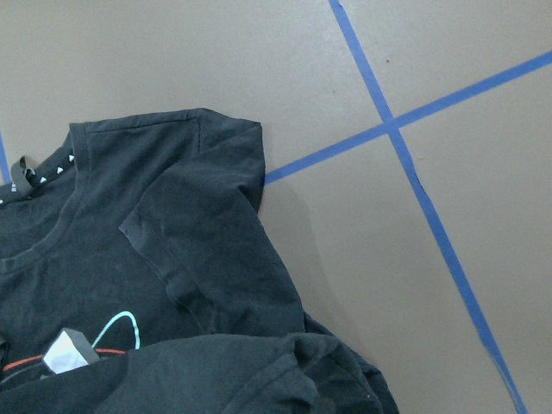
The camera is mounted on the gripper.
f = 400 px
Between the point at (239, 205) and the point at (210, 27), how much farther out is the latter?
Looks like 6.3 cm.
Between the point at (286, 194) and the point at (121, 73), how much farther out is the latter?
Looks like 6.1 cm.
Say how far the point at (192, 172) is from the point at (121, 73).
About 15.7 cm apart.
I'm wondering how far the point at (286, 194) is from the point at (478, 89).
18.8 cm
i need the depth for the point at (305, 220)
Looks like 35.9 cm.
